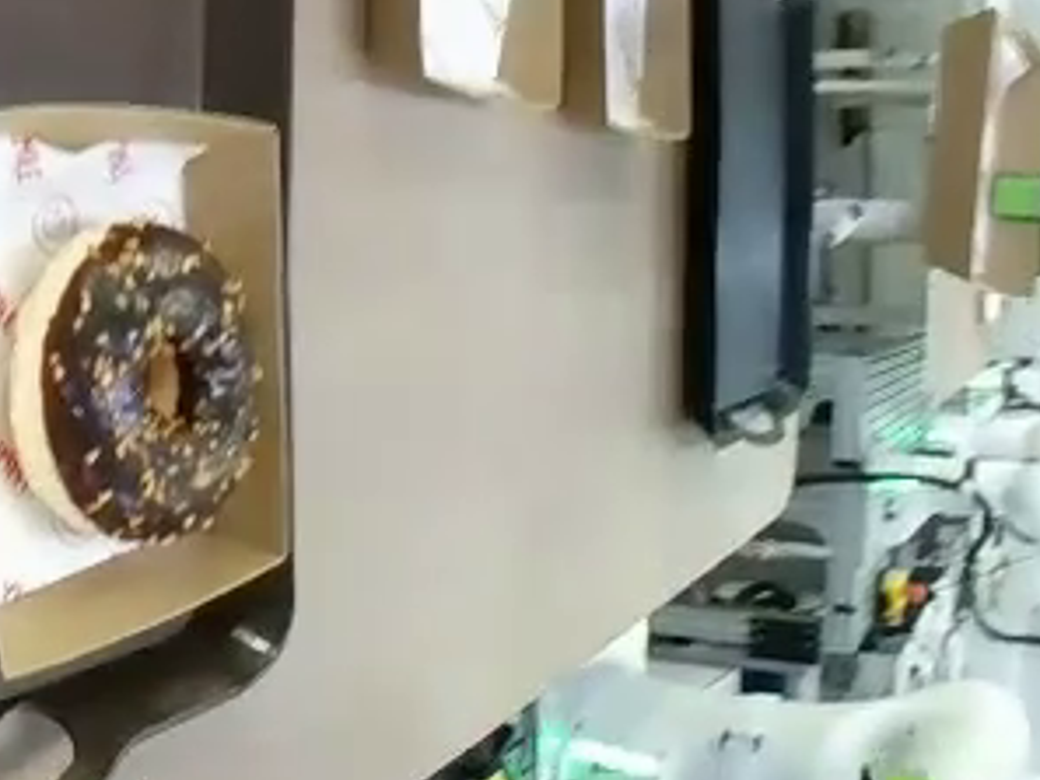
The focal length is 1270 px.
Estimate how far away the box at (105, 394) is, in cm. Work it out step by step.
Actual size ≈ 15.5 cm
Opposite edges: (97, 107), (114, 653)
Size in pixels = √((114 - 97)² + (653 - 107)²) = 546 px
Distance = focal length · actual size / size in pixels = 1270 · 15.5 / 546 = 36.1 cm
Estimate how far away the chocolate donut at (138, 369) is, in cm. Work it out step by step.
Actual size ≈ 8.9 cm
Opposite edges: (134, 225), (134, 540)
Size in pixels = 540 - 225 = 315 px
Distance = focal length · actual size / size in pixels = 1270 · 8.9 / 315 = 35.9 cm
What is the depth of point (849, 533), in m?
2.524
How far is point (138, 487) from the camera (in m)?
0.343
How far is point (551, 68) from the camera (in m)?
0.624
